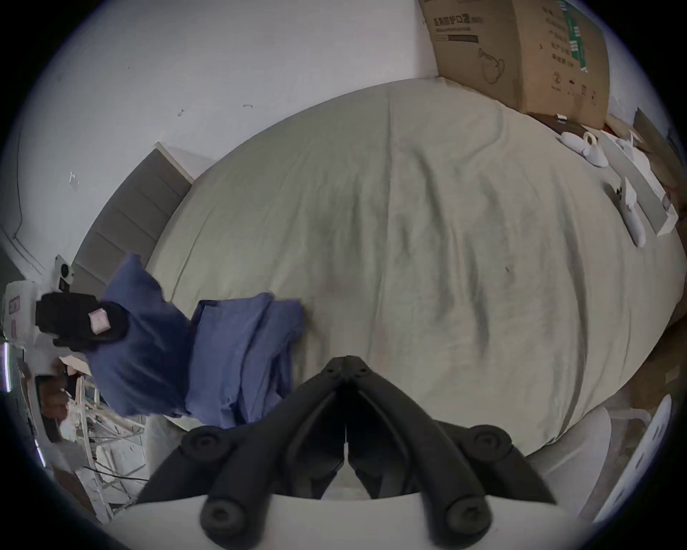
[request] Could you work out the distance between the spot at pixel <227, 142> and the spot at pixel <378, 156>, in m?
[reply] 1.004 m
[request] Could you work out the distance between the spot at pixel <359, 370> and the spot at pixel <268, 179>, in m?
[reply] 0.471 m
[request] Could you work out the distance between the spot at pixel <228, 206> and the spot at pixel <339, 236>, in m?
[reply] 0.367 m
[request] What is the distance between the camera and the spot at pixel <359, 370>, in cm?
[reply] 9.0 cm
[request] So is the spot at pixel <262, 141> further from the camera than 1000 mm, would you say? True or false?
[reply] false
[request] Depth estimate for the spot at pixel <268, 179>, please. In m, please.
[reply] 0.426 m
